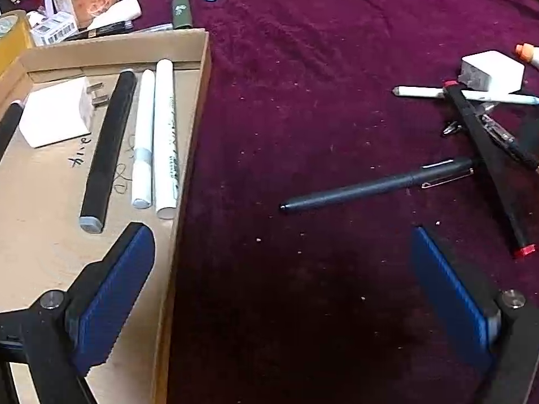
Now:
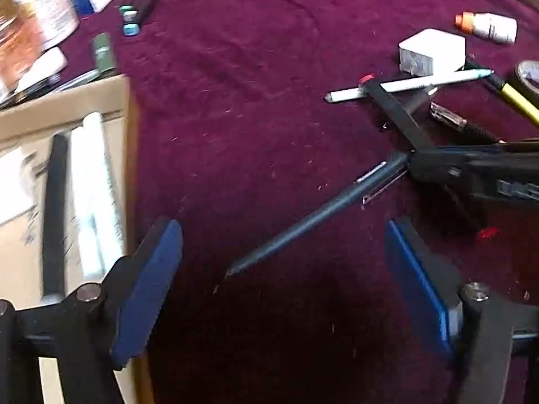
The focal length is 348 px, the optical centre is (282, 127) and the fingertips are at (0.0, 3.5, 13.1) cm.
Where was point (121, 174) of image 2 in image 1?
[190, 118]
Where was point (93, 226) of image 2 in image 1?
[150, 159]
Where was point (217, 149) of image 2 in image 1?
[281, 116]
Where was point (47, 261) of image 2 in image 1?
[92, 184]
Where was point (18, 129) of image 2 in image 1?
[85, 61]
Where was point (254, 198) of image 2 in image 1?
[311, 165]
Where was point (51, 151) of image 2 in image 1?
[116, 86]
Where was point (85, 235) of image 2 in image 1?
[140, 166]
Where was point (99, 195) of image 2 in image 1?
[160, 133]
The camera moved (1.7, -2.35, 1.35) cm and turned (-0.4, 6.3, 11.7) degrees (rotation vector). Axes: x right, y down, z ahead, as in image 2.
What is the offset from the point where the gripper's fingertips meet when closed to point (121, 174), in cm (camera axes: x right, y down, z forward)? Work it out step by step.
In image 1: (190, 118)
Lens distortion: too large to triangulate
Estimated depth ≈ 21.1 cm
Right of the camera ≈ -10.6 cm
Down from the camera ≈ 3.1 cm
Offset = (right, down, depth) - fingertips = (-10.6, 3.1, 21.1) - (0.0, 3.5, 13.1) = (-10.6, -0.4, 8.0) cm
Between the fingers? no
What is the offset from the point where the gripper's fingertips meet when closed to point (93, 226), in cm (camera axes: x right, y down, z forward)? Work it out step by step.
In image 1: (150, 159)
Lens distortion: too large to triangulate
Estimated depth ≈ 19.3 cm
Right of the camera ≈ -12.1 cm
Down from the camera ≈ 6.3 cm
Offset = (right, down, depth) - fingertips = (-12.1, 6.3, 19.3) - (0.0, 3.5, 13.1) = (-12.1, 2.8, 6.2) cm
Between the fingers? no
